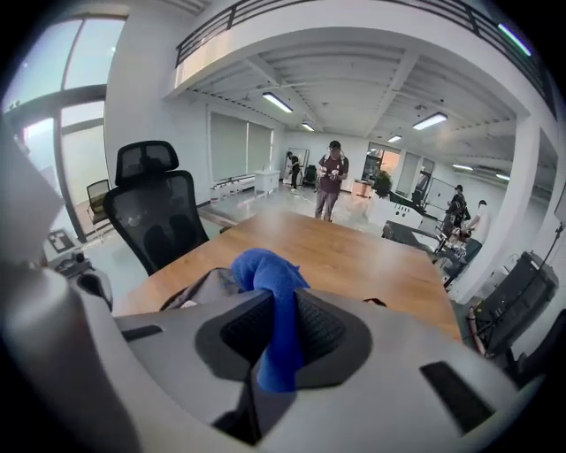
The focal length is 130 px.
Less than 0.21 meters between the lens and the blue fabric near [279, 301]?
yes
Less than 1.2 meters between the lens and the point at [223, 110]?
no
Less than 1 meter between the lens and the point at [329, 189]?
no
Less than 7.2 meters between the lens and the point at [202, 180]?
yes
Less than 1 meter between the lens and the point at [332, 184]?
no
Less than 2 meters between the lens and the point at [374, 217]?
no
